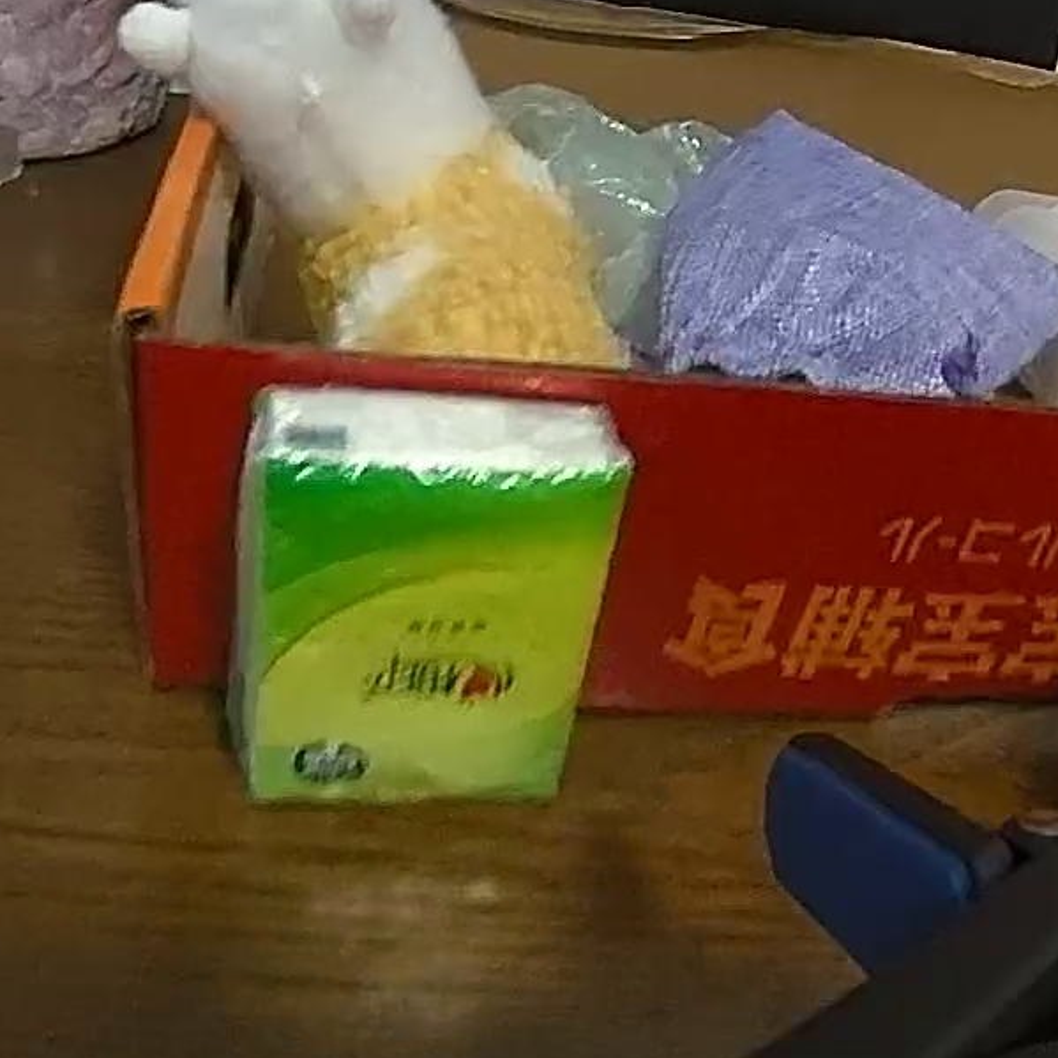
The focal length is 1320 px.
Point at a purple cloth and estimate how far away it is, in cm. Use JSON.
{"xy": [845, 267], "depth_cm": 26.1}
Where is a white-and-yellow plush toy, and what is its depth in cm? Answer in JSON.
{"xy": [368, 152], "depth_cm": 24.9}
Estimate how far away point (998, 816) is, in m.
0.208
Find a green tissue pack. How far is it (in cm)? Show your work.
Location: (419, 601)
Edges: (238, 592), (599, 610)
Apparent span = sqrt((599 - 238)**2 + (610 - 592)**2) = 361 px
Physical span ~ 5.1 cm
Distance from the camera = focal length * physical span / apparent span = 1320 * 5.1 / 361 = 18.6 cm
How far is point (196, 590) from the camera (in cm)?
20.9
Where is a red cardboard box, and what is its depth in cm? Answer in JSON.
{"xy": [864, 583], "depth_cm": 20.6}
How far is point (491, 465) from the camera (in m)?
0.171
